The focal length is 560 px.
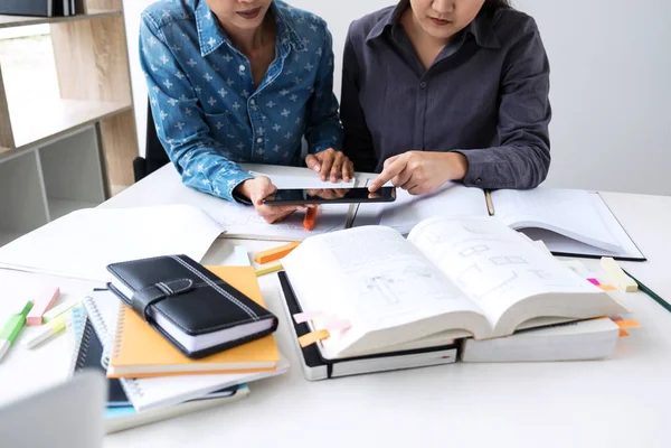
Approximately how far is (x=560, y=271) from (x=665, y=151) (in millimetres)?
1866

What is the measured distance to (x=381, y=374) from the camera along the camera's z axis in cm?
59

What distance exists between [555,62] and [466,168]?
1296 mm

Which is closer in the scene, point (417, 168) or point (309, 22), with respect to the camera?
point (417, 168)

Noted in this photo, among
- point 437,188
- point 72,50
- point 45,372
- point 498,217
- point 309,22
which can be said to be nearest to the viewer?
point 45,372

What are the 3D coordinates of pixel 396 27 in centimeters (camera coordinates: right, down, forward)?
(14, -45, 127)

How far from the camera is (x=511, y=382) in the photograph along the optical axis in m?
0.58

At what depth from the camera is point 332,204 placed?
100 centimetres

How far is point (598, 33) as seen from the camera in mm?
2049

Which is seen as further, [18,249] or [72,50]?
[72,50]

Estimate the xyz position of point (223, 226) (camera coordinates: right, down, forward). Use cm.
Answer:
(-19, 0, 93)

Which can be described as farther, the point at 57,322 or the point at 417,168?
the point at 417,168

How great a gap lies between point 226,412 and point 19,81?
6.98 ft

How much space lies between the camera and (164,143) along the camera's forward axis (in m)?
1.16

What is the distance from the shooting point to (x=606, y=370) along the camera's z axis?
0.61 metres

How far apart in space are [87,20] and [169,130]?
1276mm

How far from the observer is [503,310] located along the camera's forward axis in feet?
1.94

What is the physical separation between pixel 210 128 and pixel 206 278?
651 millimetres

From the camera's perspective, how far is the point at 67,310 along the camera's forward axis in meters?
0.67

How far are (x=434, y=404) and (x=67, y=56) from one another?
7.21 ft

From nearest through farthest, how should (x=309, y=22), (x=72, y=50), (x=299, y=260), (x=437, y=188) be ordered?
(x=299, y=260) < (x=437, y=188) < (x=309, y=22) < (x=72, y=50)

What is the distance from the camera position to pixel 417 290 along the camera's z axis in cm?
61

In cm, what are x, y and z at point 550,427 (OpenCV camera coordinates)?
(20, 19, 53)
